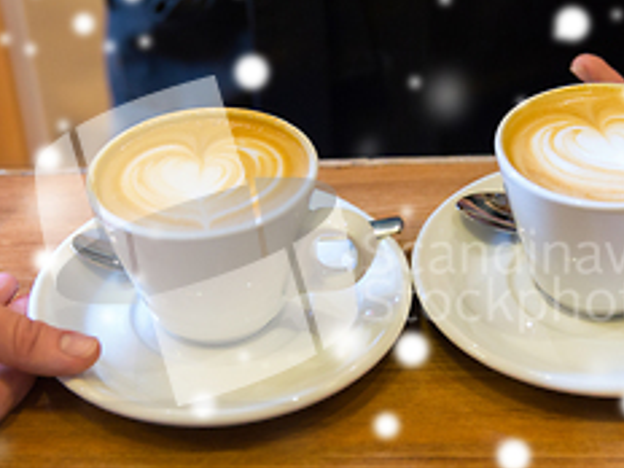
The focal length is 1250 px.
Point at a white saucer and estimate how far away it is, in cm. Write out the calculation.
Location: (229, 364)
Edges: (36, 318), (399, 334)
Apparent size = √((399 - 36)² + (334 - 318)²) = 363 px
Real size ≈ 15.1 cm
Depth = focal length × real size / apparent size = 1250 × 15.1 / 363 = 52.0 cm
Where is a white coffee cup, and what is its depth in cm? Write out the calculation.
Location: (229, 254)
Edges: (117, 254), (375, 240)
Apparent size = √((375 - 117)² + (254 - 240)²) = 258 px
Real size ≈ 10.4 cm
Depth = focal length × real size / apparent size = 1250 × 10.4 / 258 = 50.4 cm
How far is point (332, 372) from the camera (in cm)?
50.1
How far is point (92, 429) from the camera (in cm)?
49.8
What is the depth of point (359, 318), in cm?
53.2
